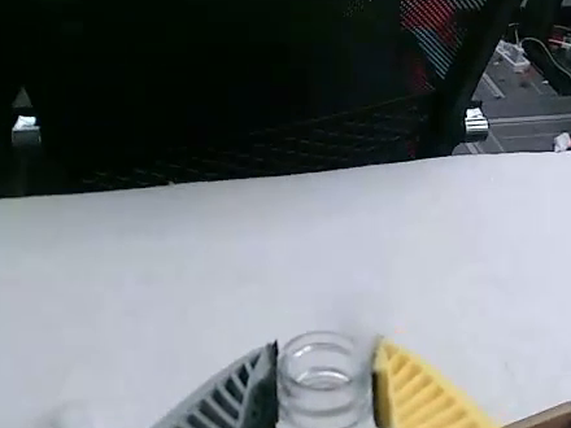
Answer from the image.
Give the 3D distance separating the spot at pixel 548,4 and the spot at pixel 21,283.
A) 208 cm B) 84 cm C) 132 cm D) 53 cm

A) 208 cm

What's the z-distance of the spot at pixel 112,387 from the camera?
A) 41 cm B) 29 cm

B) 29 cm

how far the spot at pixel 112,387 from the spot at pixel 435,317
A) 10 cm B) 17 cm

B) 17 cm

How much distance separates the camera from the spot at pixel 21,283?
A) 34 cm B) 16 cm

A) 34 cm

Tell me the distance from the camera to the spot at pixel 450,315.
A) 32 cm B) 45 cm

A) 32 cm

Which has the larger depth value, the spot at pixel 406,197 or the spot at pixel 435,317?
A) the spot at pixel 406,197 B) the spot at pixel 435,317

A) the spot at pixel 406,197

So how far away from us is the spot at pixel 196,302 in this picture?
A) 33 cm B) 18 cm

A) 33 cm

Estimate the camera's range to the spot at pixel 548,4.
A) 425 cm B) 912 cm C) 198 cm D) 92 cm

C) 198 cm

